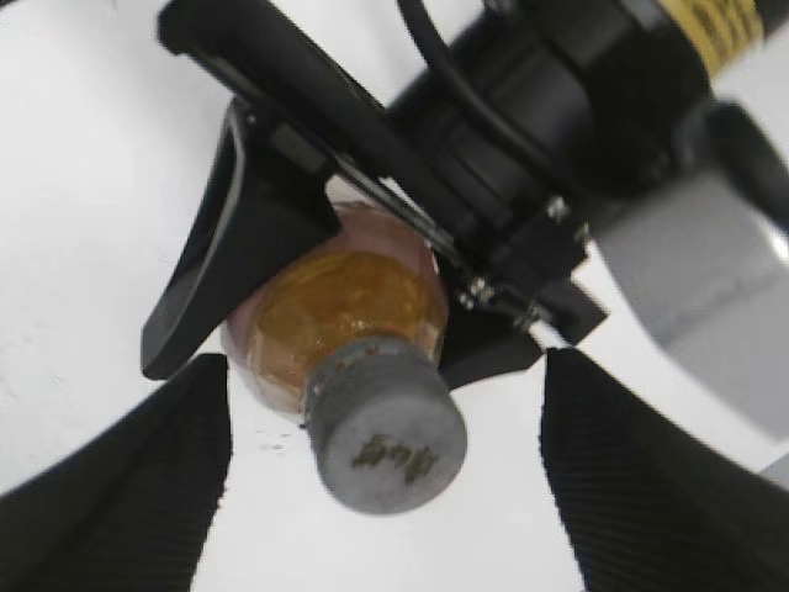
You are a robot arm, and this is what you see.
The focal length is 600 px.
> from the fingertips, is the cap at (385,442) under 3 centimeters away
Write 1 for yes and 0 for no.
1
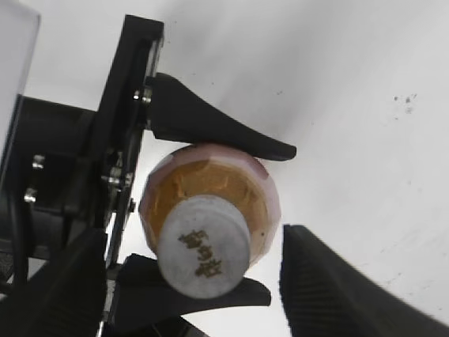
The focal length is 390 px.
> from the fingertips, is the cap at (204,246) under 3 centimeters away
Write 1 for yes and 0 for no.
1
